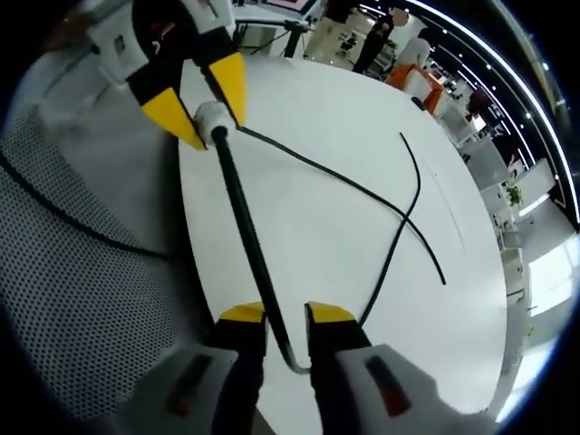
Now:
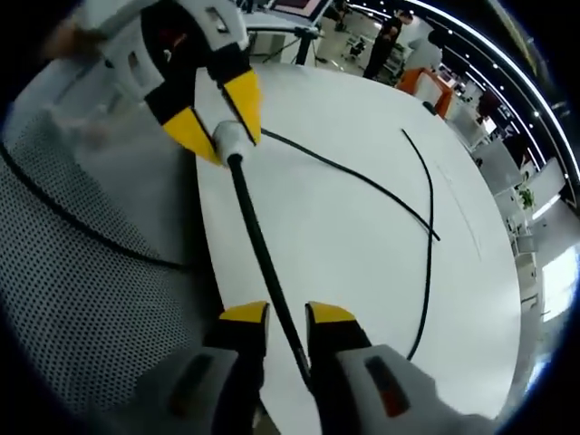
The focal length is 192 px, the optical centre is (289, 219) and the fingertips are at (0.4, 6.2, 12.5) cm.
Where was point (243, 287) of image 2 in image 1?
[225, 279]
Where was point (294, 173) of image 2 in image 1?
[279, 173]
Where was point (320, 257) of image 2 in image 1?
[302, 251]
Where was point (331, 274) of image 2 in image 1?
[314, 268]
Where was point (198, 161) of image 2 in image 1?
[180, 147]
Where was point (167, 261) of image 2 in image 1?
[150, 251]
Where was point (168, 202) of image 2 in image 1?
[150, 193]
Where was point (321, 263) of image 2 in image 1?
[303, 257]
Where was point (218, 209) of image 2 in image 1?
[200, 198]
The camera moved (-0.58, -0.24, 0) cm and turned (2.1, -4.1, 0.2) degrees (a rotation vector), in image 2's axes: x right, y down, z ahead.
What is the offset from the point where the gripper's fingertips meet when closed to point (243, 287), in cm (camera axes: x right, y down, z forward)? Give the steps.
Same point in image 1: (225, 279)
Lens distortion: small
With the camera's turn undone = (225, 279) rotated by (-2.1, 4.1, -0.2) degrees = (239, 286)
Parallax in x = 239 − 243 = -4 px, too small to triangulate
Estimated depth ≈ 18.5 cm
Right of the camera ≈ -4.8 cm
Down from the camera ≈ 7.0 cm
Offset = (right, down, depth) − fingertips = (-4.8, 7.0, 18.5) − (0.4, 6.2, 12.5) = (-5.2, 0.8, 6.0) cm
Between the fingers? no
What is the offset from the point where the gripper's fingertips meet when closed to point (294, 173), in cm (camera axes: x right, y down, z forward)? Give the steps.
Same point in image 1: (279, 173)
Lens distortion: small
With the camera's turn undone = (279, 173) rotated by (-2.1, 4.1, -0.2) degrees = (293, 180)
Parallax in y = 180 − 173 = 7 px, too small to triangulate
Estimated depth ≈ 26.2 cm
Right of the camera ≈ 0.7 cm
Down from the camera ≈ -6.5 cm
Offset = (right, down, depth) − fingertips = (0.7, -6.5, 26.2) − (0.4, 6.2, 12.5) = (0.3, -12.7, 13.7) cm
Between the fingers? no
